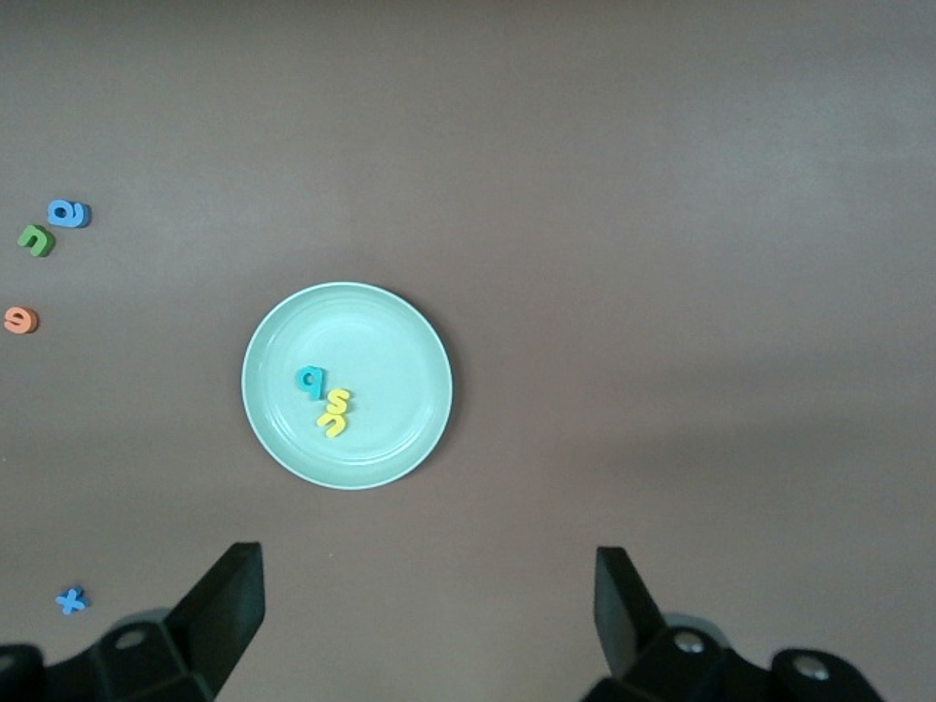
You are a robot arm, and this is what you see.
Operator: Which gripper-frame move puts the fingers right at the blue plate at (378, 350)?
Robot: 7.6 centimetres to the left, 1.8 centimetres up, 38.7 centimetres forward
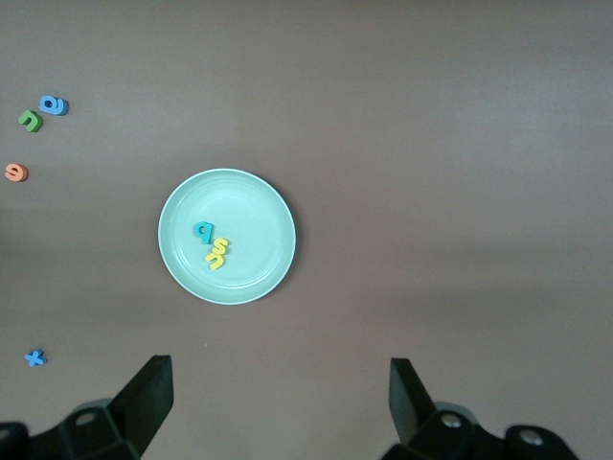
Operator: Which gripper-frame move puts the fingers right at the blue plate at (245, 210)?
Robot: 7.8 centimetres to the left, 4.6 centimetres up, 38.9 centimetres forward
